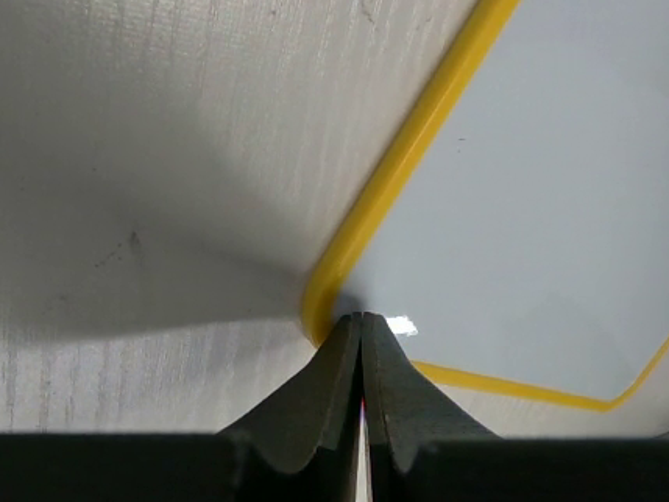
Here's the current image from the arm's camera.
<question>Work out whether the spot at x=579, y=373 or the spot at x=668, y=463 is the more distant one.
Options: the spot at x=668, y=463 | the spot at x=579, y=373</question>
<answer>the spot at x=579, y=373</answer>
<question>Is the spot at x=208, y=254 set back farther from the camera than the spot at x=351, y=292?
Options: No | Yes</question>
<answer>No</answer>
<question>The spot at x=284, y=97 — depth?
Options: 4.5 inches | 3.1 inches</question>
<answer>4.5 inches</answer>
